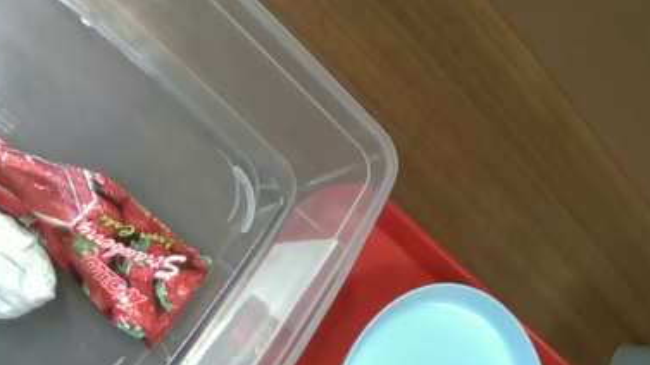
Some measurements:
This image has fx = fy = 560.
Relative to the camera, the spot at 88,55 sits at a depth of 30.5 cm.
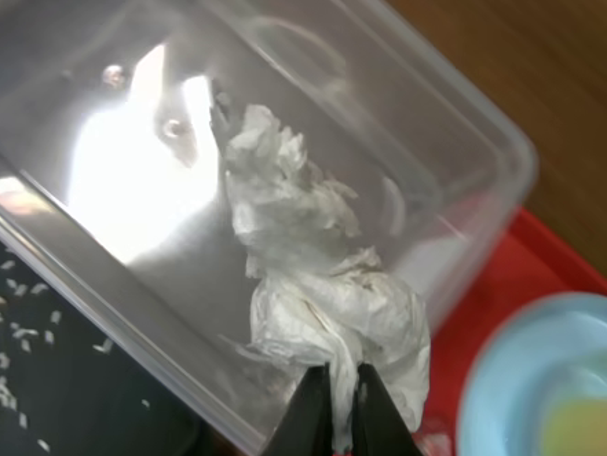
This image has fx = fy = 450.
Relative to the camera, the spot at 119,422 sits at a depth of 25.3 cm.
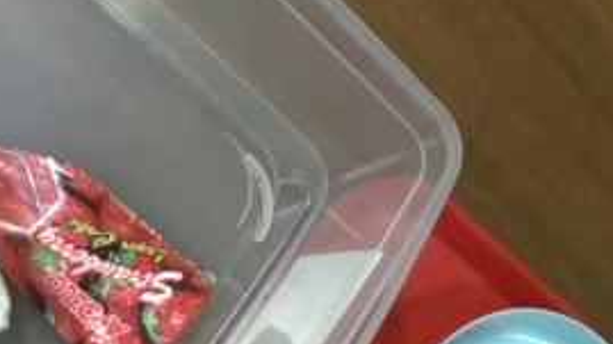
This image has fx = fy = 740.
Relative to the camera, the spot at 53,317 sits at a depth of 27.8 cm.
